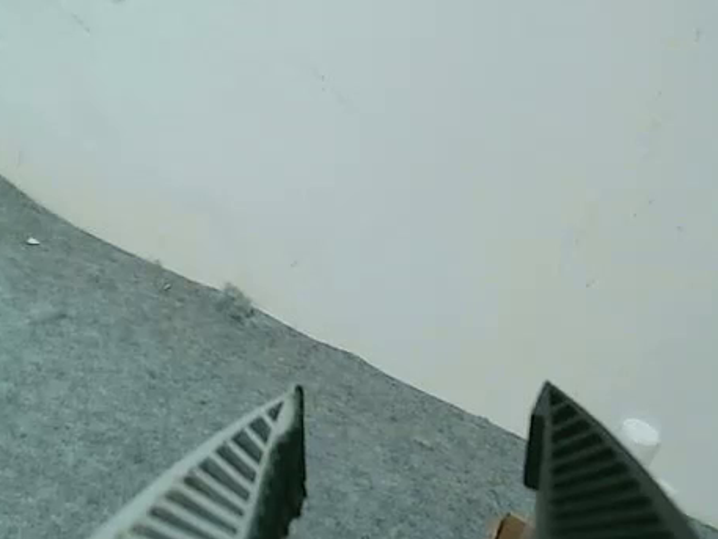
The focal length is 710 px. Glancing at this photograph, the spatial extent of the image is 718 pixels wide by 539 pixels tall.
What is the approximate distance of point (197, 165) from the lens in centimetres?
59.6

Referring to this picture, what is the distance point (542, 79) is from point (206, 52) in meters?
0.256

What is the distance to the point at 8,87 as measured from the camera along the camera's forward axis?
0.639 m

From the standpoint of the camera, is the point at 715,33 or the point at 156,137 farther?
the point at 156,137

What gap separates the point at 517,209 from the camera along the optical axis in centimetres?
50.0

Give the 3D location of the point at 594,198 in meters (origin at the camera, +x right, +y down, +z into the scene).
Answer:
(0.159, -0.048, 0.476)

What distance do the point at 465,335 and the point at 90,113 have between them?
36.8 centimetres

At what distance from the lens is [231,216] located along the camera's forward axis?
60.1 cm

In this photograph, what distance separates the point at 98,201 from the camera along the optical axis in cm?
65.1

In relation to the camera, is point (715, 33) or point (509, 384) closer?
point (715, 33)

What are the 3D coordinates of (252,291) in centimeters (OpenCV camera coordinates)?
(-9.3, 1.9, 61.8)

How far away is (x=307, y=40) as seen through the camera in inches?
20.24

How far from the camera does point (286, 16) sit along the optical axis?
513 mm

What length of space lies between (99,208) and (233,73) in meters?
0.197

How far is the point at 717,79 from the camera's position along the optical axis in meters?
0.421

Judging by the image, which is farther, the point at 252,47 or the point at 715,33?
the point at 252,47

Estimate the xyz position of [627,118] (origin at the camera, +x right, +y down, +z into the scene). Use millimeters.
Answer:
(170, -95, 448)

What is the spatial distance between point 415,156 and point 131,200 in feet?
0.888

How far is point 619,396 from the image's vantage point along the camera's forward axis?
0.525 metres

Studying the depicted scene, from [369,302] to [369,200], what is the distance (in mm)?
85

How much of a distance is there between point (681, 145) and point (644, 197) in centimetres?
3.9
